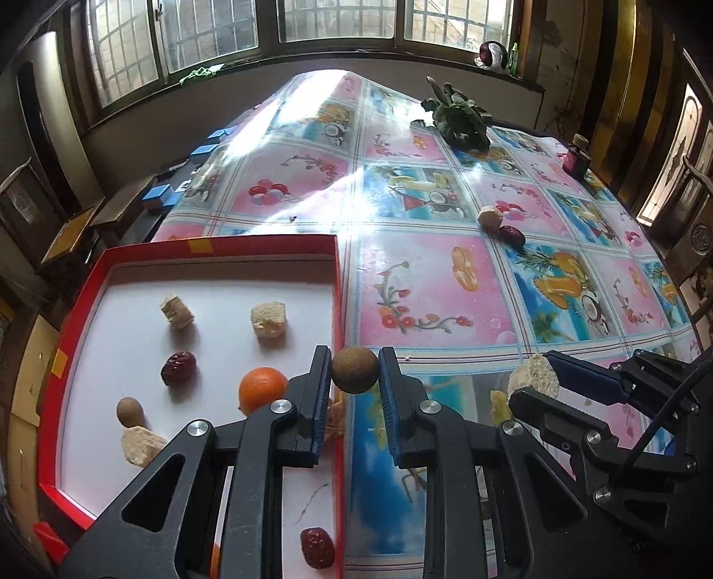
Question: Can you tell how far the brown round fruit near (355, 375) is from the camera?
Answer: The brown round fruit near (355, 375) lies at roughly 106 mm from the camera.

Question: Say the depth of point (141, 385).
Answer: Along the camera's viewing axis, point (141, 385) is 157 mm out.

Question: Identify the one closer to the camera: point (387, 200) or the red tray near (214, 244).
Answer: Between point (387, 200) and the red tray near (214, 244), the one that comes first in depth is the red tray near (214, 244).

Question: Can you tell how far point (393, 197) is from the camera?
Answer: Point (393, 197) sits 307 mm from the camera.

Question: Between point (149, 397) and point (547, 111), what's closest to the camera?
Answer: Comparing point (149, 397) and point (547, 111), the smaller distance from the camera belongs to point (149, 397).

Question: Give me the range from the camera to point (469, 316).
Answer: Point (469, 316) appears at a camera distance of 210 mm.

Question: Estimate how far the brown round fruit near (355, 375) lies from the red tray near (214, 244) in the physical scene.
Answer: As the crow flies, the red tray near (214, 244) to the brown round fruit near (355, 375) is 185 mm.

